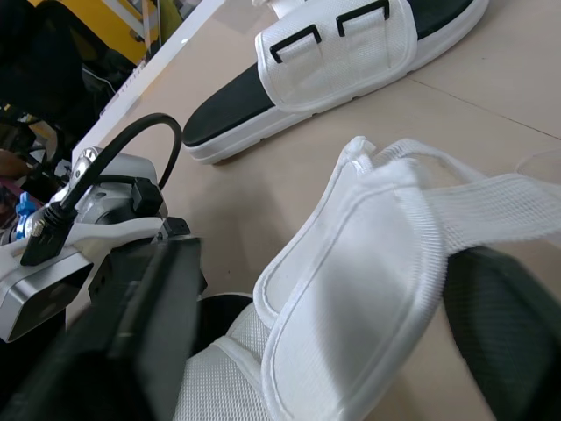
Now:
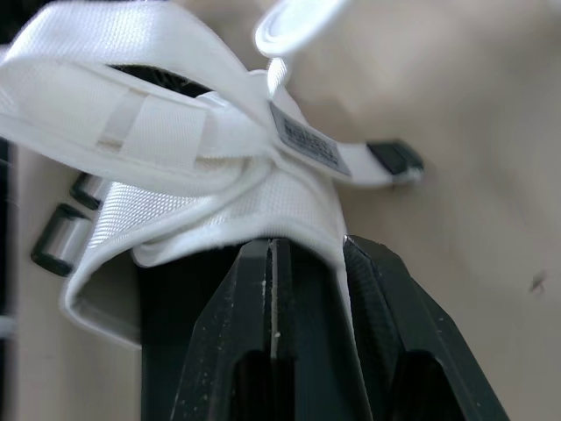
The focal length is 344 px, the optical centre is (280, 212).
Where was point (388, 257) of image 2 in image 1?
on the gripper
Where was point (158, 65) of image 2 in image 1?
moved
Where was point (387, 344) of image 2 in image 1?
on the gripper
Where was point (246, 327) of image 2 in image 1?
on the gripper
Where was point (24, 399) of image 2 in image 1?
out of view
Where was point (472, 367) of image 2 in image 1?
on the gripper
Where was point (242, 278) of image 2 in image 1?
on the gripper
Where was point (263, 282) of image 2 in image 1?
on the gripper
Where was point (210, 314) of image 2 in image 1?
on the gripper
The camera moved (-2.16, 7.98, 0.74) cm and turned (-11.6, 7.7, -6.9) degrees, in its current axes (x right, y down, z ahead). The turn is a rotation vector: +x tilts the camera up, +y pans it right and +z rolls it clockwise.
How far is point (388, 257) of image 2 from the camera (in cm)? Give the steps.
Same point in image 1: it moves with the camera, so can't triangulate
Estimated depth ≈ 7.9 cm
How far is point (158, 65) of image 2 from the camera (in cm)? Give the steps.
Same point in image 1: it moved, so can't triangulate
Estimated depth ≈ 7.4 cm
